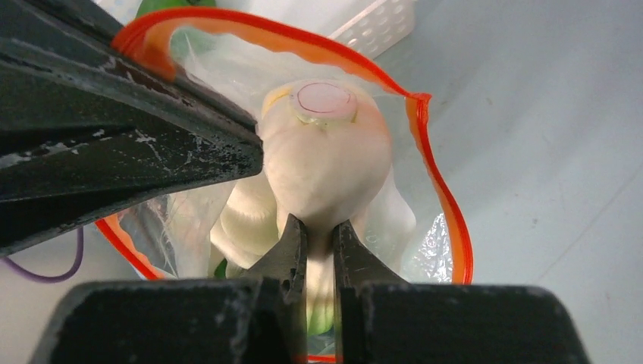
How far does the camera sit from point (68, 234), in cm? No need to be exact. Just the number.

43

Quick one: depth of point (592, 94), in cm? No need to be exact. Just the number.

26

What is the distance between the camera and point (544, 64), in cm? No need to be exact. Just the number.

27

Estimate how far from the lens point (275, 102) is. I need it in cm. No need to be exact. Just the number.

13

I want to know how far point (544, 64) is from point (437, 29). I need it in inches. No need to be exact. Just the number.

4

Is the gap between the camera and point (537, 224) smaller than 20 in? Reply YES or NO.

YES.

